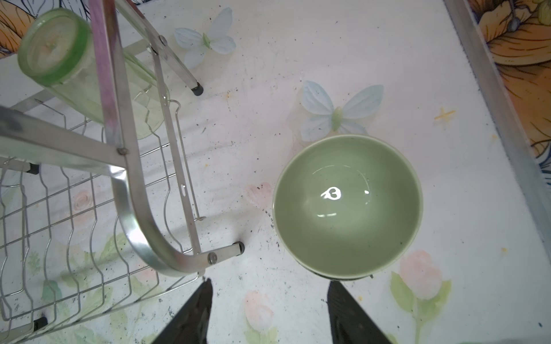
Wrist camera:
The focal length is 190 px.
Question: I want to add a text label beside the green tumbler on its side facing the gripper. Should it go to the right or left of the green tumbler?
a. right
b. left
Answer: a

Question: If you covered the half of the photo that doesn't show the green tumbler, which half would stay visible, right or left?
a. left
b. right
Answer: a

